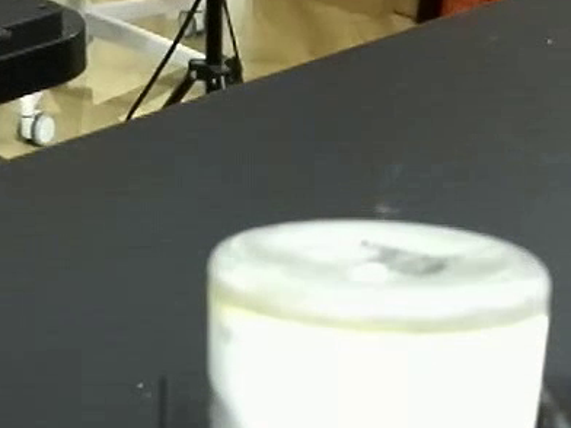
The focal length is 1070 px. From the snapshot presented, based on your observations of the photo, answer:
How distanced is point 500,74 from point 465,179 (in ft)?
0.344

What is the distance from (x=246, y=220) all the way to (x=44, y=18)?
0.719ft

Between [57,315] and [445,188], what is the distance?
16.0 centimetres

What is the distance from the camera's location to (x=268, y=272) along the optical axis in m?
0.143

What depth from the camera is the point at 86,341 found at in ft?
1.038

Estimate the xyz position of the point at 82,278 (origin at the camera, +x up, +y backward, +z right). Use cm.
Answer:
(-2.1, -34.6, -6.7)

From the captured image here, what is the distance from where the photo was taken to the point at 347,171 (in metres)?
0.421

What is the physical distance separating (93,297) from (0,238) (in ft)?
0.162

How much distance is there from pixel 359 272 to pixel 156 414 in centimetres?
15.9

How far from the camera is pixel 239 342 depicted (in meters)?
0.141

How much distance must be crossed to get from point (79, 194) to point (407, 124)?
144 millimetres

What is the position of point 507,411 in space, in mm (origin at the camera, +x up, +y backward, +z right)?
(-26, -143, 29)

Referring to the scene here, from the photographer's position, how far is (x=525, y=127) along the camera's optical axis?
1.517 ft

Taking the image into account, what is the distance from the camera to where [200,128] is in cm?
44.5

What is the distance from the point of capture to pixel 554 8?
58.4 centimetres

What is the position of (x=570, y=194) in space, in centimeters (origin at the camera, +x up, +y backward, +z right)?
(0.6, -41.4, 10.5)

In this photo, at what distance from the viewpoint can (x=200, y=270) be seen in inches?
13.94

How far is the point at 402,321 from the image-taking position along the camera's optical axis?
0.438 feet
